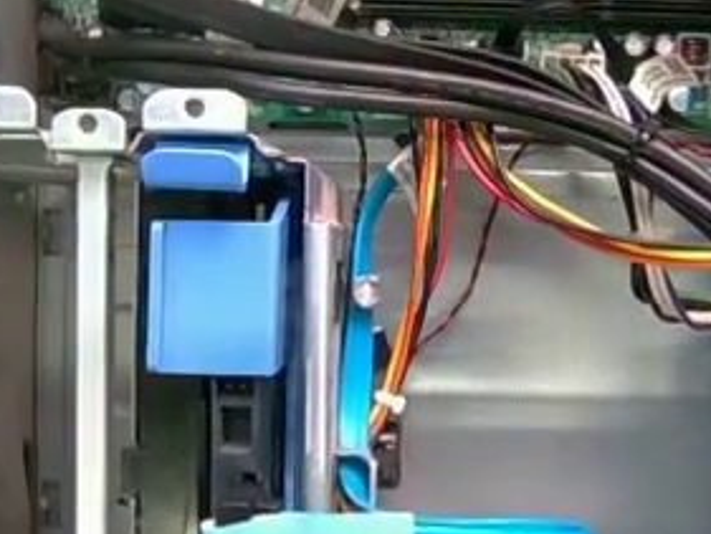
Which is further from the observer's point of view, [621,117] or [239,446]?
[621,117]

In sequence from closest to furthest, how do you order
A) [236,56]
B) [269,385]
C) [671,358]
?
[269,385]
[236,56]
[671,358]

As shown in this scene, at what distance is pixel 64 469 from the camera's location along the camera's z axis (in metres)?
0.328

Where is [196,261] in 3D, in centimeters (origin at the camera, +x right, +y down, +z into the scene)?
(-2.6, -0.1, 17.0)

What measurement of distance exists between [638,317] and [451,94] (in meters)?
0.122

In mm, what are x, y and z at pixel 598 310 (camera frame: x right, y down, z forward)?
(80, 14, 323)

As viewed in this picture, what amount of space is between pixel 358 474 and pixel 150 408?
0.078 metres

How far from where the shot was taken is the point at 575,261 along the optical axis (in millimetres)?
324

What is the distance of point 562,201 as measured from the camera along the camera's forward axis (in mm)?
320

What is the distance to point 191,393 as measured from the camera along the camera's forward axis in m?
0.175

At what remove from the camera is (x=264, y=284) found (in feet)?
0.560

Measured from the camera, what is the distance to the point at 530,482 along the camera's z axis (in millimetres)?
325

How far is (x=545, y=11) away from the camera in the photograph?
0.977 feet

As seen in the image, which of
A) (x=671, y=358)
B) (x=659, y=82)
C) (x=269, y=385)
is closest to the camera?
(x=269, y=385)

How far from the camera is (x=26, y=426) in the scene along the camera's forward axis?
1.043 feet

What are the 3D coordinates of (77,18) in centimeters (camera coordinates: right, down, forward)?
(-8.4, -7.6, 31.1)

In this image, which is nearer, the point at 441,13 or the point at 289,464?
the point at 289,464

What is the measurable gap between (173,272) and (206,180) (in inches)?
0.65

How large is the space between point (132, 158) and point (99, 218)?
0.012 meters

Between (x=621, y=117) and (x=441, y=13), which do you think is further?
(x=441, y=13)

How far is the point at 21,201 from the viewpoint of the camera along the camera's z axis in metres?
0.311

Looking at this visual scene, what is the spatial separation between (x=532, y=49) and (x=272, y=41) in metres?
0.093

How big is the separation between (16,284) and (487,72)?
158 mm
